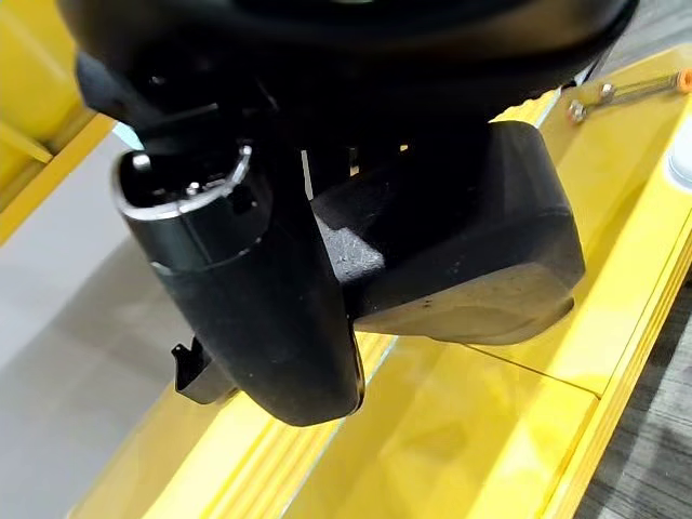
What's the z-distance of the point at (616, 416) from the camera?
0.428 m
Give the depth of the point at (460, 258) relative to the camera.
0.072 m
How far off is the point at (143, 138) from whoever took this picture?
0.055 m
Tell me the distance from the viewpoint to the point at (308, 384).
0.075 m
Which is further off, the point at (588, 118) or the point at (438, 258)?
the point at (588, 118)
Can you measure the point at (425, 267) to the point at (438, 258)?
0.003 m
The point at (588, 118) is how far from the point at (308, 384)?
1.005 m
